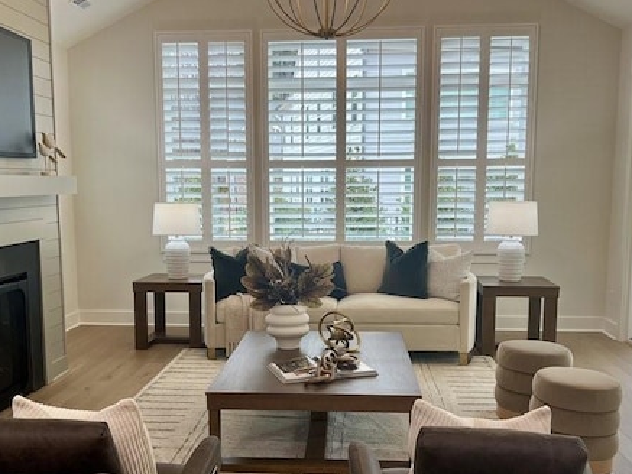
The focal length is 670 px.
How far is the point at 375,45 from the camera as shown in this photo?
6.26m

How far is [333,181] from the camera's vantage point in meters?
6.37

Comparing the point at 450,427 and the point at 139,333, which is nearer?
the point at 450,427

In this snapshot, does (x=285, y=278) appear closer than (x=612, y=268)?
Yes

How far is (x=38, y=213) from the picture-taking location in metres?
4.59

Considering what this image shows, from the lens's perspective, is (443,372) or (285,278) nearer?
(285,278)

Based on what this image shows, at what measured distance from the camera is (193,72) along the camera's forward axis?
6.36 m

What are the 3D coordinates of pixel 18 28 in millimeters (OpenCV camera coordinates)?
(-1911, -1337, 4338)

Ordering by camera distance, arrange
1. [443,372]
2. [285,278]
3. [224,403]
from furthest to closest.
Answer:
[443,372], [285,278], [224,403]

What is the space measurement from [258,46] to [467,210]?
246cm

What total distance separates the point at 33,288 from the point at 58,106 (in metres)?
2.39

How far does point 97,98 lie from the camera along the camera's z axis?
644 centimetres

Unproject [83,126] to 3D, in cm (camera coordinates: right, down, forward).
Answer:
(-224, -106, 647)

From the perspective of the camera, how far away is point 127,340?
5955 millimetres

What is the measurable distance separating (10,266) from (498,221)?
375 centimetres

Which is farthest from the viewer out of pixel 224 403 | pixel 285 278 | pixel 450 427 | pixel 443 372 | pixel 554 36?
pixel 554 36

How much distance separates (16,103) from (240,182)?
2.50m

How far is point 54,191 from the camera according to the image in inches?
177

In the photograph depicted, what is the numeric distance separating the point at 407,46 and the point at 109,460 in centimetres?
525

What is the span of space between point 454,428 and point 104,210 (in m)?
5.46

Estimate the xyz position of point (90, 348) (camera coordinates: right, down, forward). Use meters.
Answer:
(-1.92, 0.96, 5.65)

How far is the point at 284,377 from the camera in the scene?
328 centimetres

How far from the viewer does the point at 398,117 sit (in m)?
6.30
